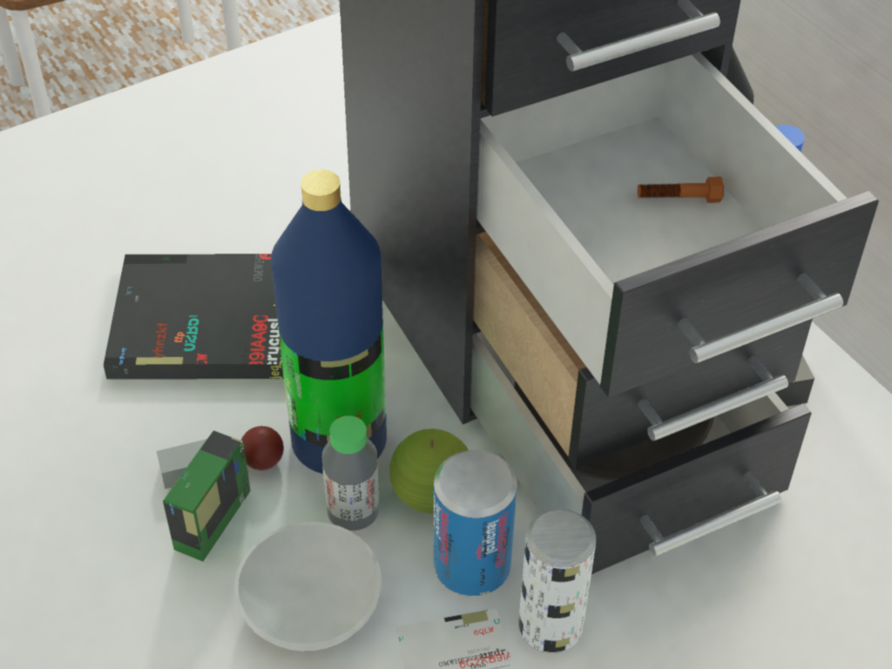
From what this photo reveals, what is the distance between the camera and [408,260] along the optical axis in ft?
4.35

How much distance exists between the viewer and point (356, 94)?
1305mm

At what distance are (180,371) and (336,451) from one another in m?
0.24

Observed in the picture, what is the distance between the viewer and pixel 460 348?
127.2cm

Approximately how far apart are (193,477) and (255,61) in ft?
2.20

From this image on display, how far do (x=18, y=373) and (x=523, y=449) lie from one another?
496 millimetres

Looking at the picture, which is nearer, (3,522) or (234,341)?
(3,522)

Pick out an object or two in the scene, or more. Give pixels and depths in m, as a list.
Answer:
- bottle (350, 475): 1.200 m
- box (207, 496): 1.198 m

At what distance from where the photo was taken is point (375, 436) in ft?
4.21

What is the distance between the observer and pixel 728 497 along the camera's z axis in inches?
48.73

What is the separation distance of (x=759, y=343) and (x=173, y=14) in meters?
2.40

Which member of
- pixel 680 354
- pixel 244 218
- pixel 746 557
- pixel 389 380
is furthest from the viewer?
pixel 244 218

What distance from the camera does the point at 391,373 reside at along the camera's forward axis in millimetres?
1381

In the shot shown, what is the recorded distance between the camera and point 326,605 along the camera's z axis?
47.31 inches

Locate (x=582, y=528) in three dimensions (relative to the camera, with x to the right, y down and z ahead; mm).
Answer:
(104, 147, 1099)

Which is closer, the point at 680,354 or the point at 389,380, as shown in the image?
the point at 680,354

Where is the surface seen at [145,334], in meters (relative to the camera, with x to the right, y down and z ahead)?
(-0.287, 0.000, 1.383)

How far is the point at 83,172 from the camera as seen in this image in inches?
61.91
